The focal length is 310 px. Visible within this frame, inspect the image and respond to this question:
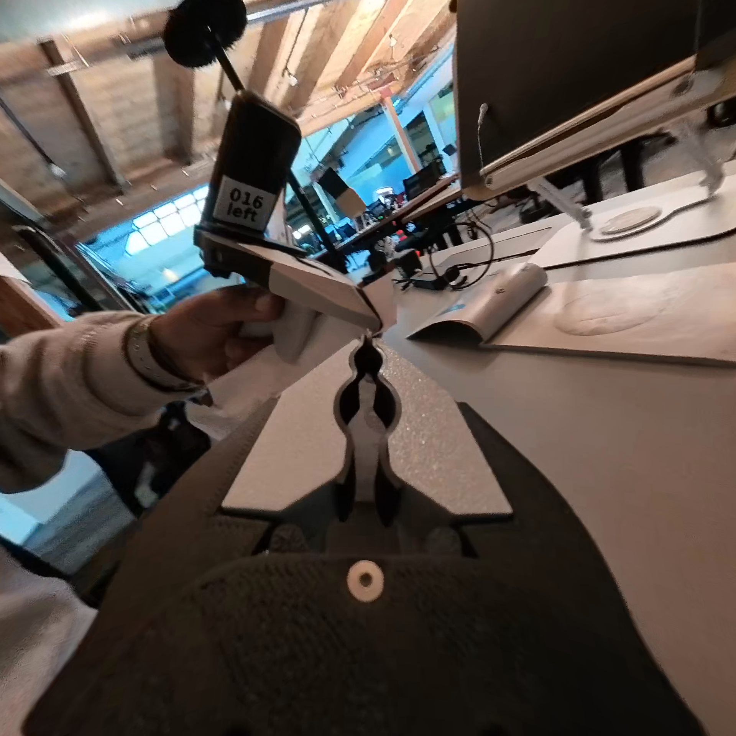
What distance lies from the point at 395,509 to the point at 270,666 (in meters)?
0.038

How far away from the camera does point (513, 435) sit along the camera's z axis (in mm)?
235

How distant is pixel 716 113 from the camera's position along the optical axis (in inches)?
60.89

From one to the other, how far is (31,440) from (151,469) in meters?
0.931

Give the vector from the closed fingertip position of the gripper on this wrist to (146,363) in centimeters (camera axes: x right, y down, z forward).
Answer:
(-17.9, 1.1, 9.7)

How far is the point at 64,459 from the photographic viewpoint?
343mm

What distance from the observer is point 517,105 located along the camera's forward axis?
14.46 inches

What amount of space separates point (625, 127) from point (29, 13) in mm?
2811

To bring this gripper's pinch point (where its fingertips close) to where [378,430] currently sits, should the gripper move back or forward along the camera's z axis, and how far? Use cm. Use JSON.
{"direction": "forward", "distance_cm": 5.3}

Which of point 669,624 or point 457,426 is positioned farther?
point 669,624

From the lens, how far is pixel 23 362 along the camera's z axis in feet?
0.894

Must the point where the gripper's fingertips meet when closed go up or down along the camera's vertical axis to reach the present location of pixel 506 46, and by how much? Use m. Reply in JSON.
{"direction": "up", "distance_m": 0.367}

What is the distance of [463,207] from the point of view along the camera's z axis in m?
2.064

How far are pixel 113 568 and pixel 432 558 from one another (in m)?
0.496

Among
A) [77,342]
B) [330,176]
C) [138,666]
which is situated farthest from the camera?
[330,176]

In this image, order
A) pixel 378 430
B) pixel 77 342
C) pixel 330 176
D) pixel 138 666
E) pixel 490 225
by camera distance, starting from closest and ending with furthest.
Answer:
pixel 138 666 < pixel 378 430 < pixel 77 342 < pixel 330 176 < pixel 490 225

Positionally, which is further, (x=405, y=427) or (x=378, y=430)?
(x=378, y=430)

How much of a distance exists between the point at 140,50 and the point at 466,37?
12.964ft

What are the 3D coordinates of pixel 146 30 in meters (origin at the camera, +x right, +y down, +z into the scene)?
(-2.106, -3.207, 2.937)

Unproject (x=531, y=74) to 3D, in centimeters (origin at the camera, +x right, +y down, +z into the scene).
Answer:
(18.3, -33.0, 34.7)

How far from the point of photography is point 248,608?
0.047 m

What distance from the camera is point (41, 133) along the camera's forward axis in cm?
345.8

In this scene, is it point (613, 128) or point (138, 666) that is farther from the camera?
point (613, 128)

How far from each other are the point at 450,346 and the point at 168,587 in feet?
1.250

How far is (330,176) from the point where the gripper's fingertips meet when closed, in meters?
3.091

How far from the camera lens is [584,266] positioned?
1.281 ft

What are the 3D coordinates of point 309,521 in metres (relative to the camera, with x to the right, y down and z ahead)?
(-0.013, 0.034, 0.068)
